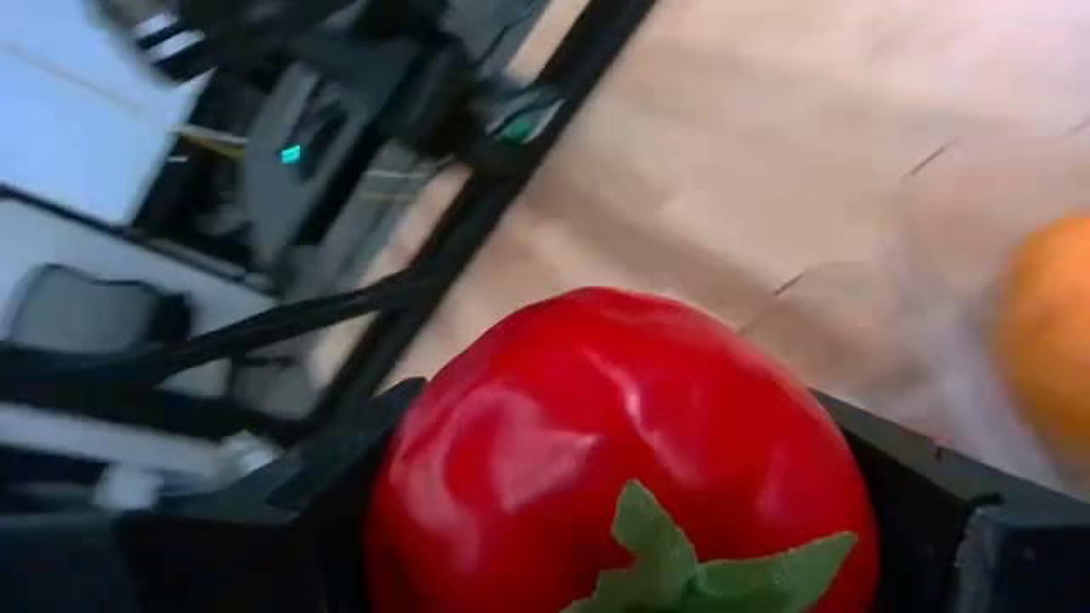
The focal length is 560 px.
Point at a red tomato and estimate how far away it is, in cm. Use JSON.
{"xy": [607, 392], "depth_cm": 6.0}
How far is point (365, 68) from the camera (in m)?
0.46
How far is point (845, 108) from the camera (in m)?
0.34
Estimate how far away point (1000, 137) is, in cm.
27.9
